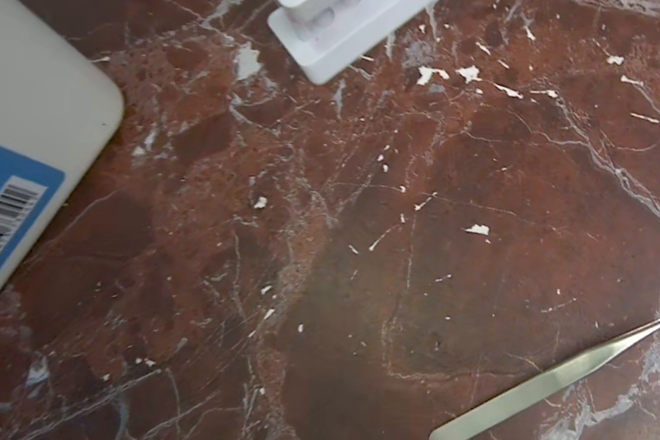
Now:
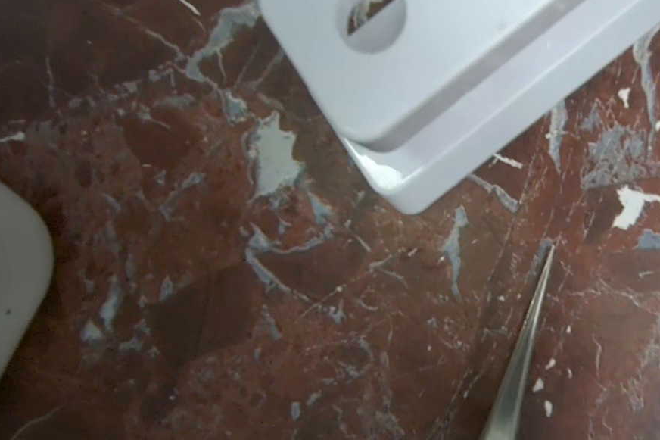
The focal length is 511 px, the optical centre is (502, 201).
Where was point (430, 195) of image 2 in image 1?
[328, 73]
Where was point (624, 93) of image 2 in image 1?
[422, 27]
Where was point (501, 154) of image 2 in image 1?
[364, 55]
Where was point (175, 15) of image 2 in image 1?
[199, 0]
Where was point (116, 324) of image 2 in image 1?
[153, 146]
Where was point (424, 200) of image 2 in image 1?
[325, 76]
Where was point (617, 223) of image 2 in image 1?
[419, 82]
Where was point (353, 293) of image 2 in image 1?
[286, 122]
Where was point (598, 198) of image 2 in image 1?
[410, 72]
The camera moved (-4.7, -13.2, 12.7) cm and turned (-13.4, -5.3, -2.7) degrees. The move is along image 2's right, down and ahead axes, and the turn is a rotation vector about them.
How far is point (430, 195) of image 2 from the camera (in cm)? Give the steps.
Match in image 1: (328, 73)
Lens distortion: small, but non-square pixels can throw off triangulation
Depth by eye: about 13.6 cm
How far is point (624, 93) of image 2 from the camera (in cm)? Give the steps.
Match in image 1: (422, 27)
Lens distortion: small, but non-square pixels can throw off triangulation
Depth by eye: about 13.7 cm
